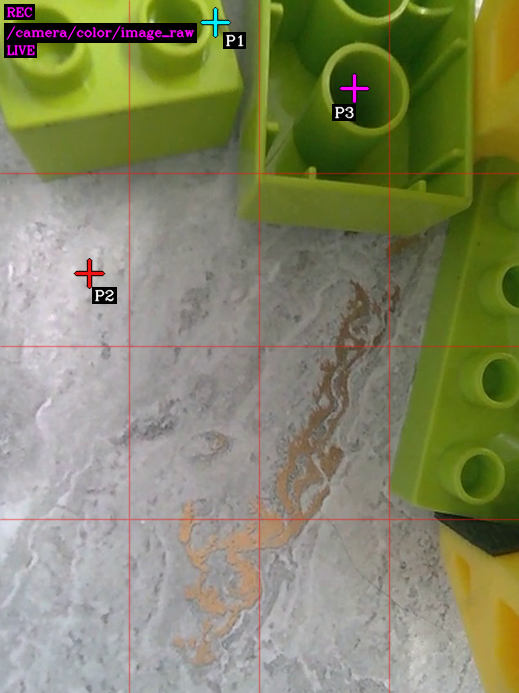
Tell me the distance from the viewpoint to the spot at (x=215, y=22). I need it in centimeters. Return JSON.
{"answer_cm": 6.9}
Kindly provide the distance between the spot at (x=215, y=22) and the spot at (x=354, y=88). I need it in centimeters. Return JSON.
{"answer_cm": 2.3}
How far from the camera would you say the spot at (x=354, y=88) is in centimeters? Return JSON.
{"answer_cm": 7.7}
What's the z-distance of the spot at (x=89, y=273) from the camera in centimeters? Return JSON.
{"answer_cm": 8.4}
